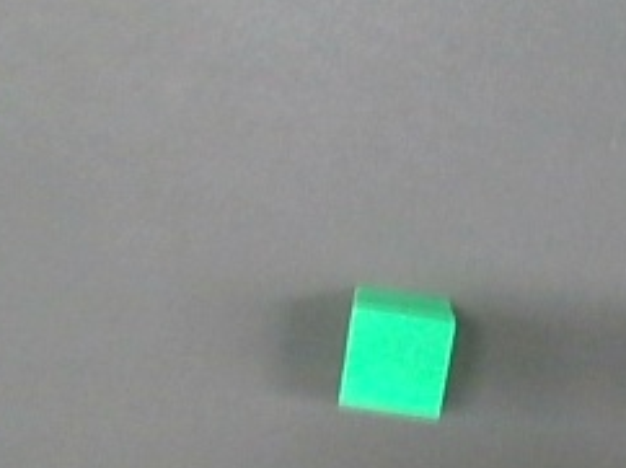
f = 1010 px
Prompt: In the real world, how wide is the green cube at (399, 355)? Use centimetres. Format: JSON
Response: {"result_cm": 3.7}

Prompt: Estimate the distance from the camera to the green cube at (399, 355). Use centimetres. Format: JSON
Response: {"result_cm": 34.0}

